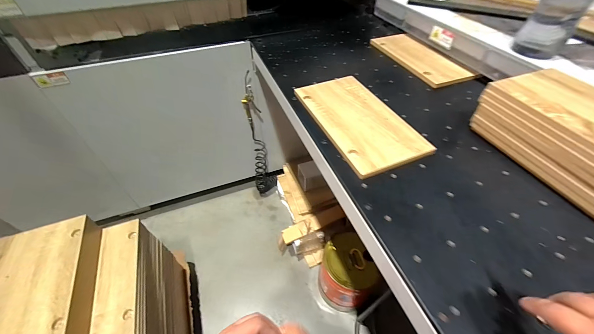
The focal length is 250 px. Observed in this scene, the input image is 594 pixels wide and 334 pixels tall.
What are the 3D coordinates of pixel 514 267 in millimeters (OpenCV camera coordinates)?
(355, 163, 413)

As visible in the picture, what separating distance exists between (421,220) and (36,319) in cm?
91.2

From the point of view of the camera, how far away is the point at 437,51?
87.1 cm

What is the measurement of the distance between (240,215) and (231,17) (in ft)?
3.429

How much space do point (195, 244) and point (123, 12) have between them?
3.711 feet

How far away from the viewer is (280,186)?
1573 millimetres

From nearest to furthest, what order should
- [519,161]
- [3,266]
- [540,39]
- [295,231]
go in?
[519,161] → [540,39] → [3,266] → [295,231]

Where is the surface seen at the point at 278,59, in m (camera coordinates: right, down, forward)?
(-0.066, -0.383, 0.906)

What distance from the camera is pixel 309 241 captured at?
128.9 centimetres

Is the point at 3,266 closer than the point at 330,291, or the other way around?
the point at 3,266

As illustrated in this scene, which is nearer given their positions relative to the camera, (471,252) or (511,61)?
(471,252)

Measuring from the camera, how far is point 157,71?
118.4 cm

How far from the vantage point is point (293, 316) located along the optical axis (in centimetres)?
118.6

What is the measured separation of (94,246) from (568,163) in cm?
120.9

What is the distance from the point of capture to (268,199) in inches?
62.20

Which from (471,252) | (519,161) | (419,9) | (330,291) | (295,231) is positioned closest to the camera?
(471,252)

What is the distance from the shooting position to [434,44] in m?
0.873

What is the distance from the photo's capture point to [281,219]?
1.500 meters

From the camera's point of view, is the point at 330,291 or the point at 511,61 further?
the point at 330,291

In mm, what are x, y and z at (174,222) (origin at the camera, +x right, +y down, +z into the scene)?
(-710, 323, 1469)

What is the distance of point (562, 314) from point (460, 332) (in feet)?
0.517

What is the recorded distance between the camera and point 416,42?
0.912 m

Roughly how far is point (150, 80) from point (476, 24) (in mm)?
1350
